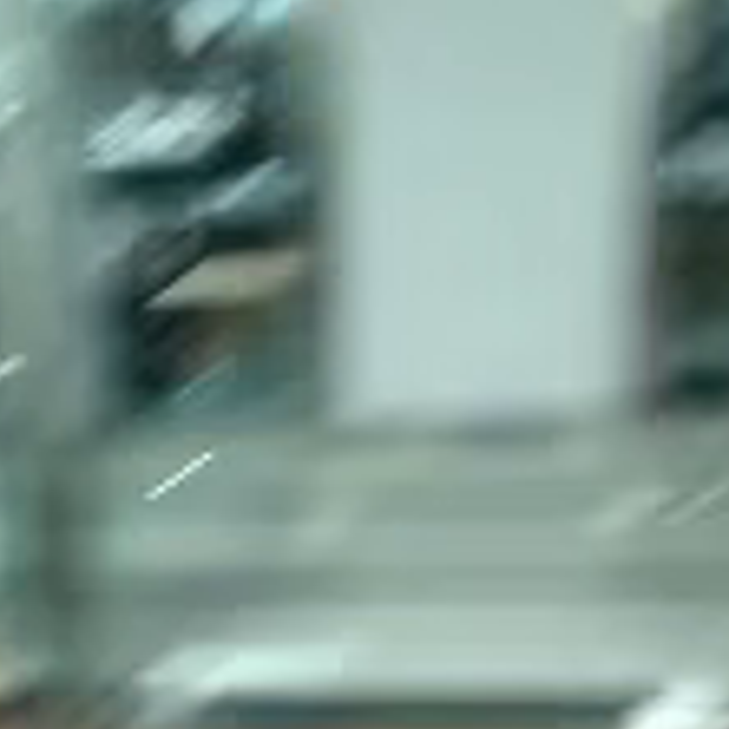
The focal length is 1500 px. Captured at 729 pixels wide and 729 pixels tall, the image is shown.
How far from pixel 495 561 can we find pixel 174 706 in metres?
0.400

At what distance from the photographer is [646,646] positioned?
154.4 cm

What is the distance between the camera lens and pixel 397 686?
1.470m

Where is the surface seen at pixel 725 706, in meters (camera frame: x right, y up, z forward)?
(0.346, -0.327, 1.441)

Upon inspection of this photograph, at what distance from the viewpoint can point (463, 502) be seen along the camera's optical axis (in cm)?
166.8

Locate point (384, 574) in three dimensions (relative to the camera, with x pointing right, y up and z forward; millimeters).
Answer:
(23, -232, 1662)

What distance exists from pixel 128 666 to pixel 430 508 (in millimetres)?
384

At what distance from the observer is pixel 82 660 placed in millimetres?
1519

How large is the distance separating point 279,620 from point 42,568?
264 mm

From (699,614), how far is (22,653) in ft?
2.331

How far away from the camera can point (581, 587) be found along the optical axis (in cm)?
162.4

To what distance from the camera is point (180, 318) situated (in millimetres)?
2285

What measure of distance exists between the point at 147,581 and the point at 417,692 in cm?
36.9

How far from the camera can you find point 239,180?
2.255m

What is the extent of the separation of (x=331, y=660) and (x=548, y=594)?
0.841 feet

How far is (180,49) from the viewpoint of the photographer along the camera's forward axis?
220.6 cm

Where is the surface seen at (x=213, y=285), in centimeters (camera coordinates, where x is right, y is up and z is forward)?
(-22.7, 11.8, 228.7)

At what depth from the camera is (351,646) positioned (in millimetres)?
1567
